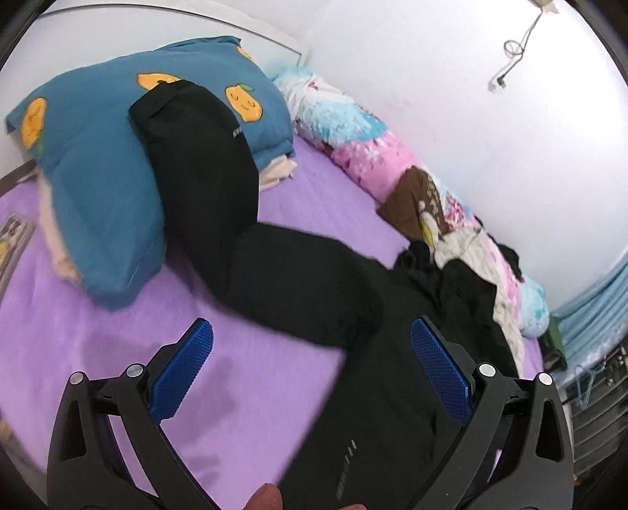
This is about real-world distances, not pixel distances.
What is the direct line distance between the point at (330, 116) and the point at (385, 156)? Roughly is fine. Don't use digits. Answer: Twenty-five centimetres.
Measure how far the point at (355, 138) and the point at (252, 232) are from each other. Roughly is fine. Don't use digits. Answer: Sixty-one centimetres.
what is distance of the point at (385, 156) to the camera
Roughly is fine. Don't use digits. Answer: Eighty-one centimetres.
